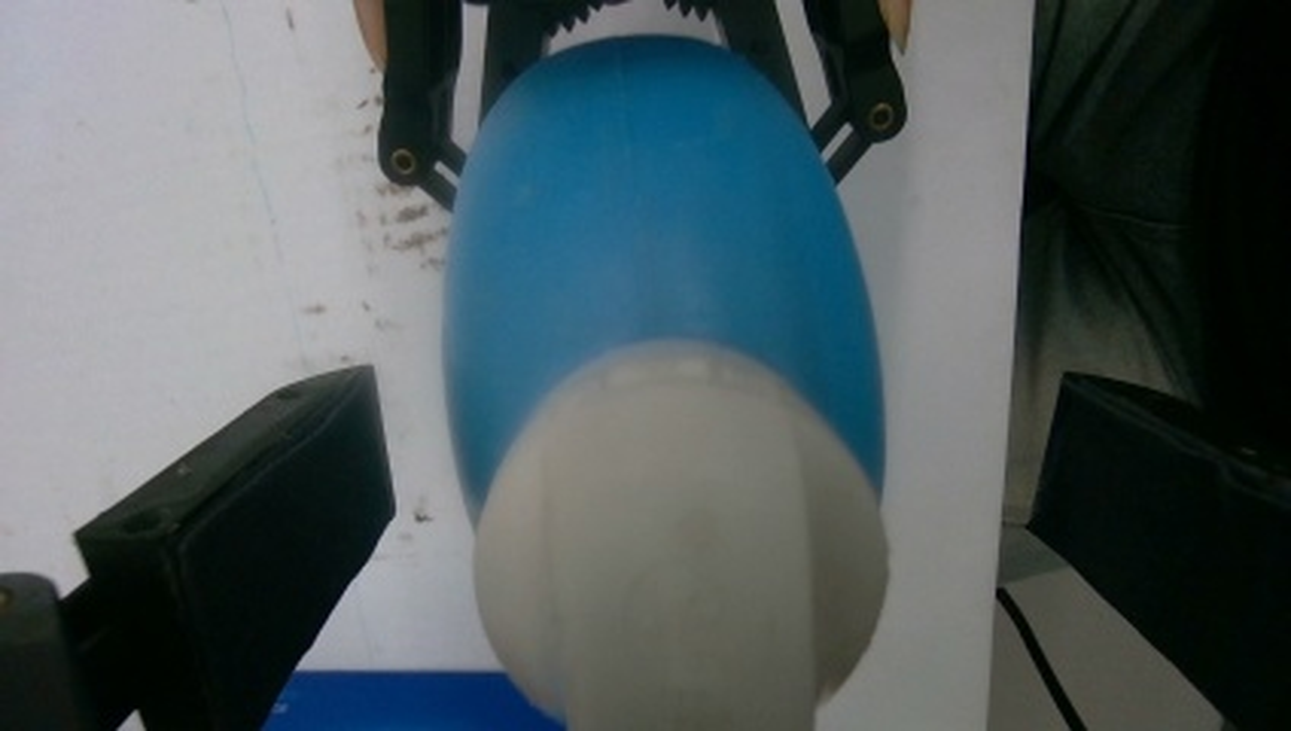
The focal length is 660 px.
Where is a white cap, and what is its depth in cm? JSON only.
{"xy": [683, 543], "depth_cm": 3.6}
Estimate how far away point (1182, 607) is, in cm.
8.3
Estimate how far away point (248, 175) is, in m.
0.269
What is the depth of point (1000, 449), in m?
0.276
